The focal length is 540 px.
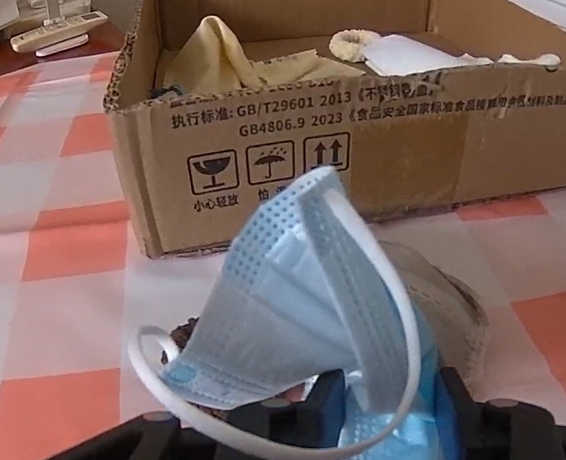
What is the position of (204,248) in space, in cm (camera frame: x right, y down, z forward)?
(-3.6, 0.8, 24.6)

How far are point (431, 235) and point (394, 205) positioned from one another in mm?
24

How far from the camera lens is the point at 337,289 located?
0.407 feet

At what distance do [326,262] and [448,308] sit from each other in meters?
0.083

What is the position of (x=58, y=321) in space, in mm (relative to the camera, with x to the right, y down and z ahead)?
(-101, 39, 221)

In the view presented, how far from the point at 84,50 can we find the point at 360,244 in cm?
62.9

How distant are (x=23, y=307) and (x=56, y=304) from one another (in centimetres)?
1.7

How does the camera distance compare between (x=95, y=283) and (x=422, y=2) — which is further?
(x=422, y=2)

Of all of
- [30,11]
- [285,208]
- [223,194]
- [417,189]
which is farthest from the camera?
[30,11]

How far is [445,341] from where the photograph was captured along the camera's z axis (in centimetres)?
17.5

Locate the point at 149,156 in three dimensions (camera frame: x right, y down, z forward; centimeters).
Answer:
(-5.4, -2.9, 20.9)

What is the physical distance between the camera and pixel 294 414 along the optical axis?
0.349 ft

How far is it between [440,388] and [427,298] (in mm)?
60

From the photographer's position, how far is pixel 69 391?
194 millimetres

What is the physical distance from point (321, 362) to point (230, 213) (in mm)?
115

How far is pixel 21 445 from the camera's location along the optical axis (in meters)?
0.174

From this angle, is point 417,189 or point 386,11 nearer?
point 417,189

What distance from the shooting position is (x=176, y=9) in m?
0.400

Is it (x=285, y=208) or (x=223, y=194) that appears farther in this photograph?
(x=223, y=194)

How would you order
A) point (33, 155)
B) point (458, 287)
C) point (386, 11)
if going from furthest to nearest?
point (386, 11) > point (33, 155) > point (458, 287)

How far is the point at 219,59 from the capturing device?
332 millimetres

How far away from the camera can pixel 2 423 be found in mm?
181

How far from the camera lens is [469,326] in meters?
0.188
